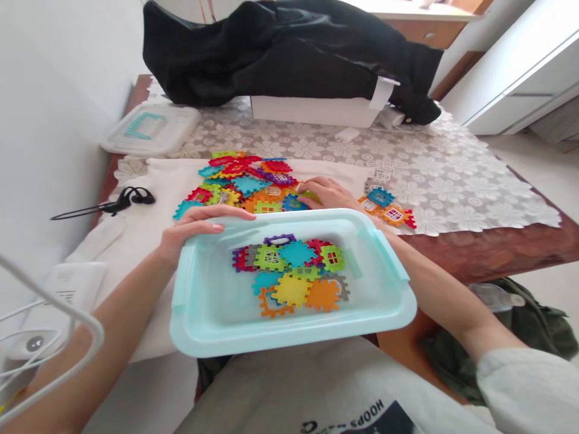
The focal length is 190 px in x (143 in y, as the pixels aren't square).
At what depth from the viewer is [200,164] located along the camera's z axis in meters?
0.40

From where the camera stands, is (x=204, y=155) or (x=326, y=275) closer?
(x=326, y=275)

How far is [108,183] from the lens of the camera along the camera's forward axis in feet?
1.30

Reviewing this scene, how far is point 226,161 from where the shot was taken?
0.39 meters

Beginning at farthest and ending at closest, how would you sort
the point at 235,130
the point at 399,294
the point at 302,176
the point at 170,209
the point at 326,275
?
the point at 235,130 → the point at 302,176 → the point at 170,209 → the point at 326,275 → the point at 399,294

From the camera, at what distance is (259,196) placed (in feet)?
1.21

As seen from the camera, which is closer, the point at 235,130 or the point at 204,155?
the point at 204,155

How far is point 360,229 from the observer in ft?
0.88

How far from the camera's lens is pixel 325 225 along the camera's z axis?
31.2 centimetres

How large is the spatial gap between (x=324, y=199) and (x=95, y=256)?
0.42m

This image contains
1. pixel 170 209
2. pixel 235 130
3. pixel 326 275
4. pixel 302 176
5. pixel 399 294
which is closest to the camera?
pixel 399 294

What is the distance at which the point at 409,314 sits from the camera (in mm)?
194

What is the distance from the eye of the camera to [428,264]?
1.017 ft

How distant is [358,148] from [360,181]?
158 millimetres

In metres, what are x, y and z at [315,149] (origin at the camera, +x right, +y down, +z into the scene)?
(0.070, -0.236, 0.501)

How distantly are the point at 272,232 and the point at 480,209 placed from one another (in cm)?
49.4

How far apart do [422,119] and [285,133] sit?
0.40 m

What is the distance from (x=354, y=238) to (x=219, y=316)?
0.24m

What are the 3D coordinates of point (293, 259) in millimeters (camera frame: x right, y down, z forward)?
(7, 89, 307)

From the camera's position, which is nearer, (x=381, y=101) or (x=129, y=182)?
(x=129, y=182)

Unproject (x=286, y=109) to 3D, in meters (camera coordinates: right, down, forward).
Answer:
(-0.010, -0.415, 0.543)

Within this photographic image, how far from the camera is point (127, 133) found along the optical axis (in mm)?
451

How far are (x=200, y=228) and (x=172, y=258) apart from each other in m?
0.07
